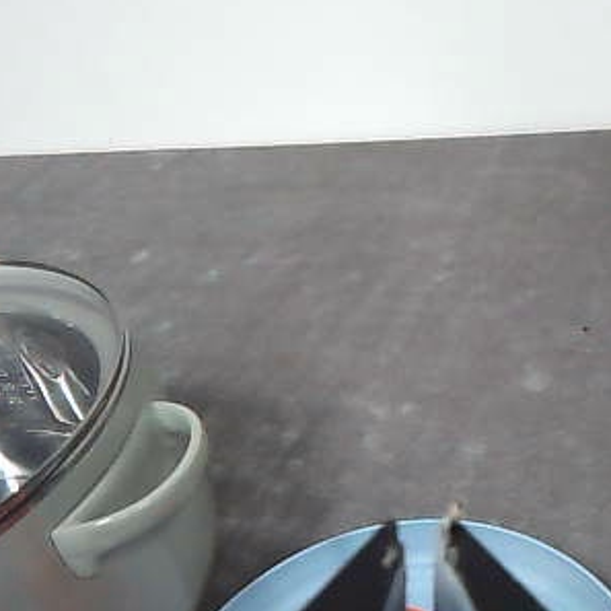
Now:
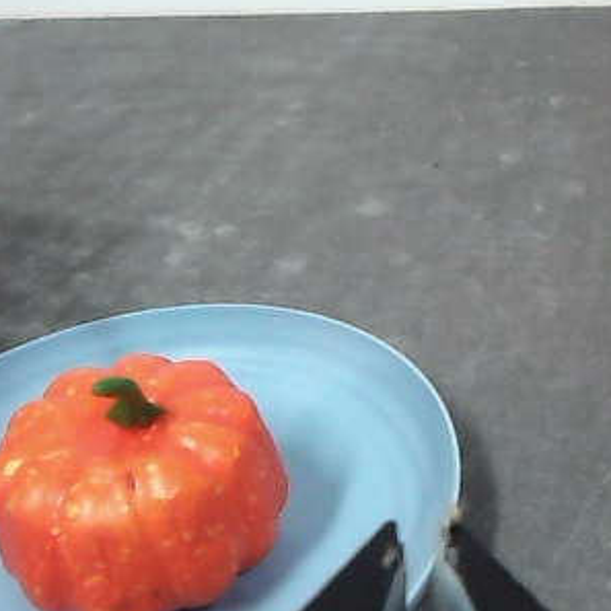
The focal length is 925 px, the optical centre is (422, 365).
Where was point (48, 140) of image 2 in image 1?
[234, 302]
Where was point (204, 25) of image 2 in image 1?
[346, 155]
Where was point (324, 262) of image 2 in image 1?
[502, 446]
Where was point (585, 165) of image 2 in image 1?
out of view
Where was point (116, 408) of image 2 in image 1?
out of view
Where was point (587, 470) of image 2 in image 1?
out of view
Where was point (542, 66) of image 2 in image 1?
out of view
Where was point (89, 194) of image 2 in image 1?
[283, 366]
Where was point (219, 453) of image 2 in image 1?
out of view
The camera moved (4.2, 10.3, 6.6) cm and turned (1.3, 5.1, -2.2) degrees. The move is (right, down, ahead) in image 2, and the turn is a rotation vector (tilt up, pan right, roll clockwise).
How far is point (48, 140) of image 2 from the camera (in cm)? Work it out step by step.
Match in image 1: (234, 302)
Lens distortion: small
With the camera's turn undone = (234, 302) rotated by (-1.3, -5.1, 2.2) degrees = (149, 313)
Parallax in y = 313 - 140 = 173 px
Pixels from centre = 313 - 365 = -52 px
Depth = (focal length × move down - pixels from centre × move ahead) / parallax = (925 × 10.3 - (-52) × 6.6) / 173 = (9527.5 - (-343.2)) / 173 = 9870.7 / 173 = 57.1 cm
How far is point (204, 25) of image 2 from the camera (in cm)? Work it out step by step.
Match in image 1: (346, 155)
Lens distortion: small
With the camera's turn undone = (346, 155) rotated by (-1.3, -5.1, 2.2) degrees = (271, 170)
Parallax in y = 170 - 25 = 145 px
Pixels from centre = 170 - 365 = -195 px
Depth = (focal length × move down - pixels from centre × move ahead) / parallax = (925 × 10.3 - (-195) × 6.6) / 145 = (9527.5 - (-1287)) / 145 = 10814.5 / 145 = 74.6 cm
